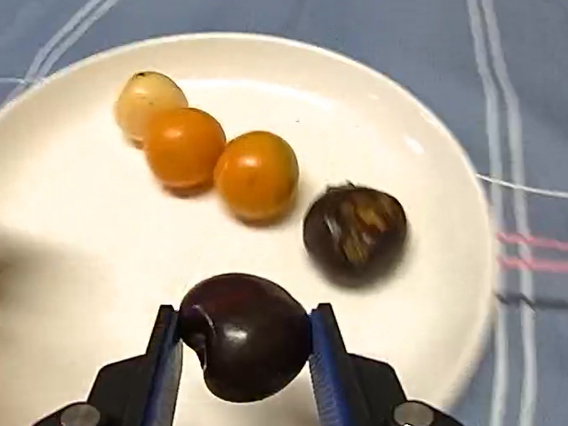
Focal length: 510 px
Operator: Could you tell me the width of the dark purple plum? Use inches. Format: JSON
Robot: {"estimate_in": 1.0}
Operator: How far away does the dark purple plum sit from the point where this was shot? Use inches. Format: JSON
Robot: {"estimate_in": 4.3}
